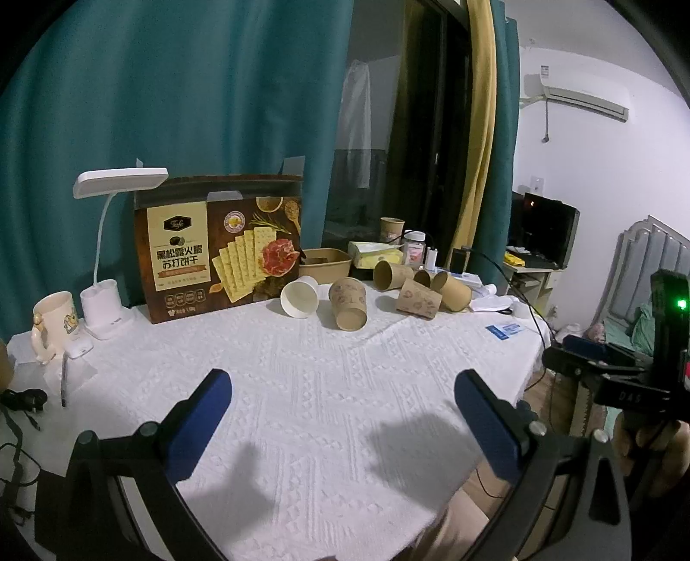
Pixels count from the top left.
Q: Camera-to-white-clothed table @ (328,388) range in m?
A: Roughly 0.338m
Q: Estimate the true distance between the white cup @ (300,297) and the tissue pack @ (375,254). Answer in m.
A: Roughly 0.252m
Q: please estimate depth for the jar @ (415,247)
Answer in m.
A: Roughly 0.771m
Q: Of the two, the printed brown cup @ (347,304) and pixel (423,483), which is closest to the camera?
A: Pixel (423,483)
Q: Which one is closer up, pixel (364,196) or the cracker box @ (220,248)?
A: The cracker box @ (220,248)
